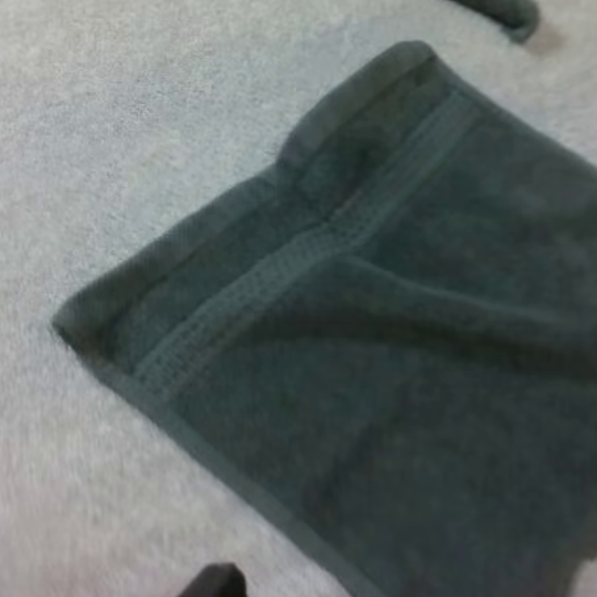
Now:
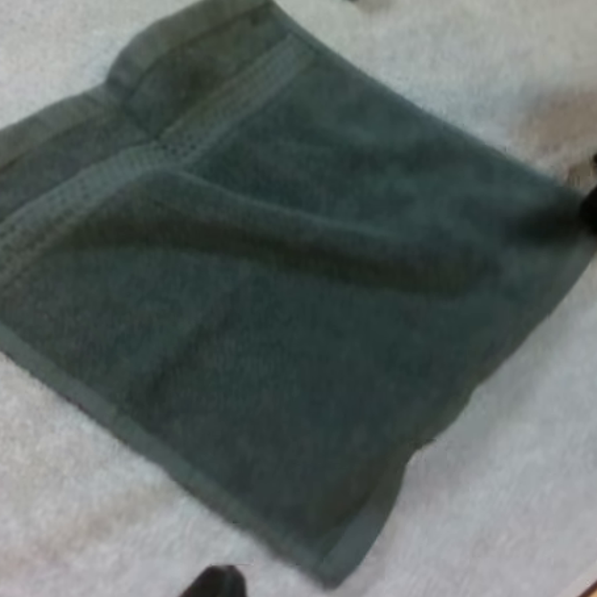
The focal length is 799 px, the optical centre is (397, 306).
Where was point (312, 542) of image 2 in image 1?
out of view
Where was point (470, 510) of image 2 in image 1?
out of view
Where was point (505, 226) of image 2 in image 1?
out of view
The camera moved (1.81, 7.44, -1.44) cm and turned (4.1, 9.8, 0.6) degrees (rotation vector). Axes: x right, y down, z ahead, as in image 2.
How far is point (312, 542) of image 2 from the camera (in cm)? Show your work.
Same point in image 1: out of view, so can't triangulate
Depth by eye: about 35.6 cm
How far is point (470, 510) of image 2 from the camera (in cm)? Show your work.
Same point in image 1: out of view, so can't triangulate
Depth by eye: about 38.7 cm
